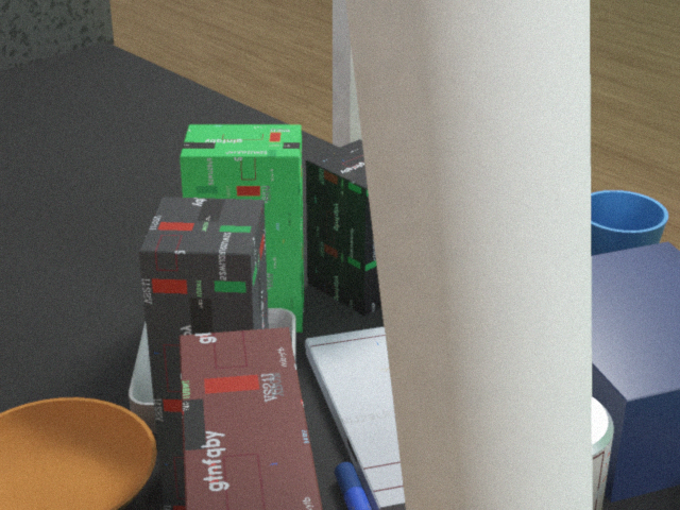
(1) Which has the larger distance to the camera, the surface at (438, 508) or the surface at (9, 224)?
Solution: The surface at (9, 224)
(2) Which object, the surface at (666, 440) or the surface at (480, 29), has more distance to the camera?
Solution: The surface at (666, 440)
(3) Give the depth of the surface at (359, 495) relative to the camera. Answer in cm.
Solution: About 77.5cm
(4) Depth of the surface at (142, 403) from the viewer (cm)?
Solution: About 84.2cm
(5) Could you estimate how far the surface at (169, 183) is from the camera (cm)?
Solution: About 120.9cm
